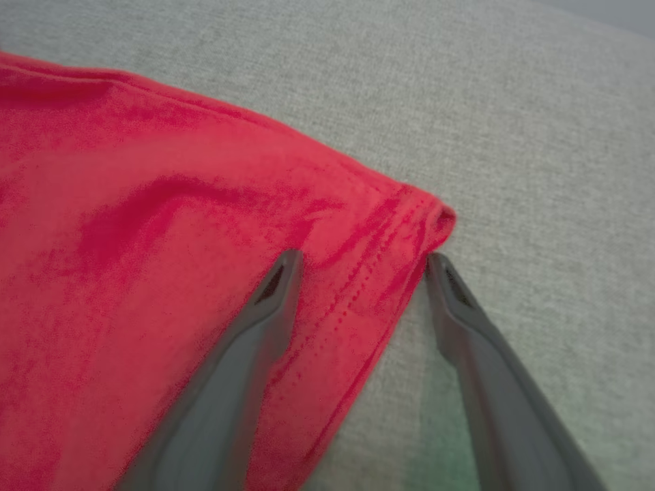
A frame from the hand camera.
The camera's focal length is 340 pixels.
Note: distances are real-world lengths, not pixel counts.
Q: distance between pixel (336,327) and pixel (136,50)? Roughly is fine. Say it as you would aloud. Thirteen centimetres
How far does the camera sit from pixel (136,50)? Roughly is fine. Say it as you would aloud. Thirteen centimetres
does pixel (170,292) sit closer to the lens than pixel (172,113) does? Yes
